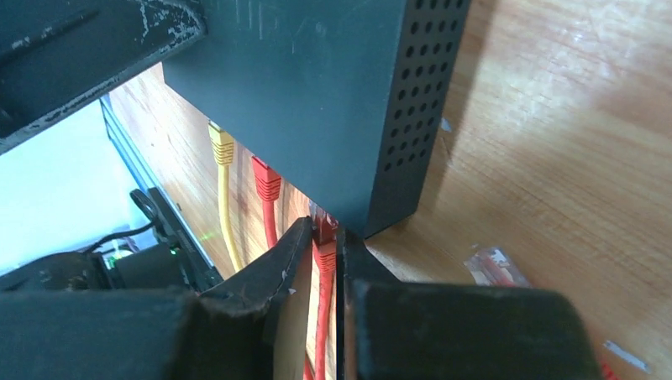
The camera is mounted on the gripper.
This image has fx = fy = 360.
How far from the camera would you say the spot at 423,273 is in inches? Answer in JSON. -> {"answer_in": 5.0}
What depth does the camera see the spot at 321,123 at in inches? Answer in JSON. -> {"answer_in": 4.0}
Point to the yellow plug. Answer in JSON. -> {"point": [222, 144]}
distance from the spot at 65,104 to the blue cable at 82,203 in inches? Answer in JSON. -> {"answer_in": null}
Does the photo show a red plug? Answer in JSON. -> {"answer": true}
